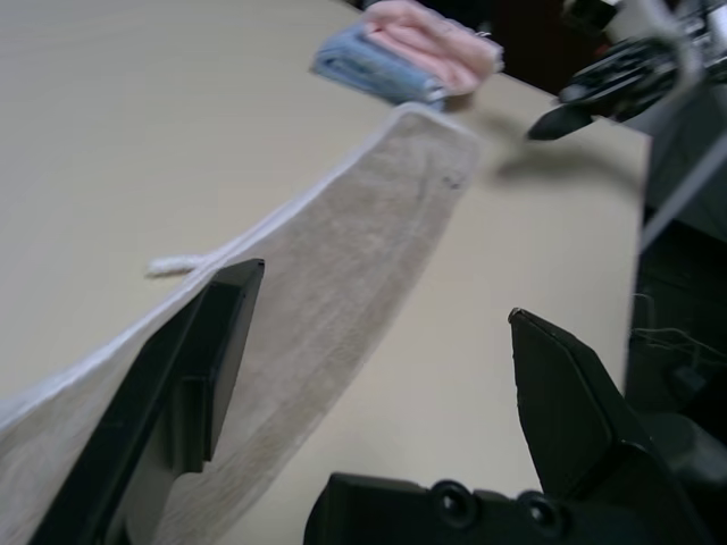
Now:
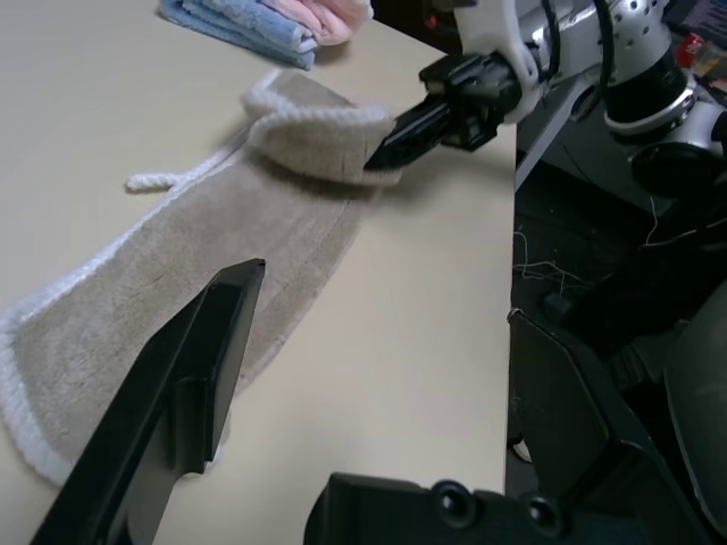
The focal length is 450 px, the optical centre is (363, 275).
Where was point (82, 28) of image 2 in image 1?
[251, 81]
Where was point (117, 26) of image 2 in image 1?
[278, 79]
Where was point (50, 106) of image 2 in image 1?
[222, 141]
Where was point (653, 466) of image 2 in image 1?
on the gripper
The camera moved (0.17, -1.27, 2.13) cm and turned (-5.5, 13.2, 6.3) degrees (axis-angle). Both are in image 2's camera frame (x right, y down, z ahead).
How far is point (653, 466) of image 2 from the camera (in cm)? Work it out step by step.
Match in image 1: it moves with the camera, so can't triangulate
Depth by eye: about 7.6 cm
